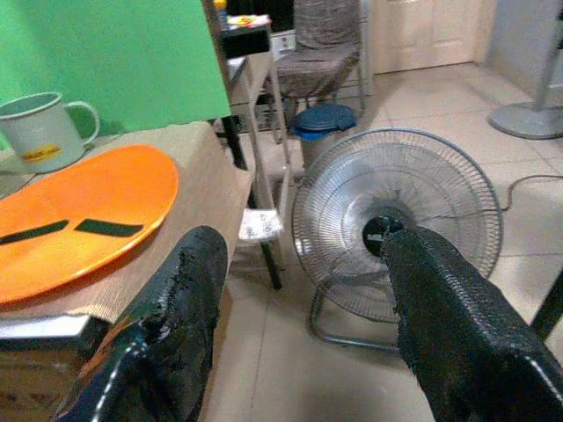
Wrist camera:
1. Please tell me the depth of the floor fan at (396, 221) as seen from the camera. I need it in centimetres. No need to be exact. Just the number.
75
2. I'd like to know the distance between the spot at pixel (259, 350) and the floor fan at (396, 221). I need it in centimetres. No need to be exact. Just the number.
50
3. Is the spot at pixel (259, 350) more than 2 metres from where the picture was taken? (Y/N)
N
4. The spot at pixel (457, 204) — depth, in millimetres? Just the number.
726
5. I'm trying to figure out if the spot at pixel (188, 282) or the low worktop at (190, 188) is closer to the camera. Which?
spot at pixel (188, 282)
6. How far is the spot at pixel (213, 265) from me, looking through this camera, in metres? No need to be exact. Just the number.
0.09
